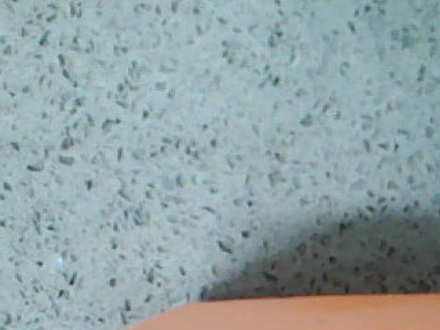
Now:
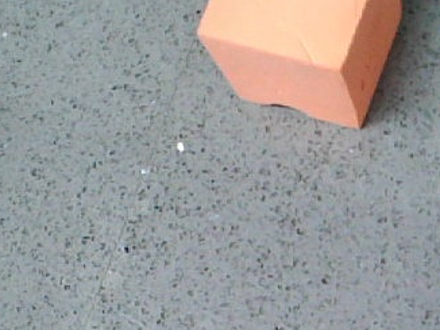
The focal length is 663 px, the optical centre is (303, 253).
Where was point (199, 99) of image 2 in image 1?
out of view
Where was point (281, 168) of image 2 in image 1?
out of view
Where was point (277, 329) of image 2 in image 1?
out of view
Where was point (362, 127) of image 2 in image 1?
out of view
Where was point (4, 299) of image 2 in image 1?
out of view
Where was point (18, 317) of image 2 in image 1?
out of view
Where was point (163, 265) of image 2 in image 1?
out of view
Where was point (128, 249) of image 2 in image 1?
out of view
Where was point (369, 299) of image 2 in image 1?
out of view
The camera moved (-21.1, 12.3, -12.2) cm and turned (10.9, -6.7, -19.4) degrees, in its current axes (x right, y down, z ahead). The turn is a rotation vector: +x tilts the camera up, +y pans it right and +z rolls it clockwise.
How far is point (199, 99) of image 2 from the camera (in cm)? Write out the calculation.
Match in image 1: out of view, so can't triangulate
Estimated depth ≈ 32.5 cm
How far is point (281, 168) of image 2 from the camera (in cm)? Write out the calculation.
Match in image 1: out of view, so can't triangulate
Estimated depth ≈ 31.0 cm
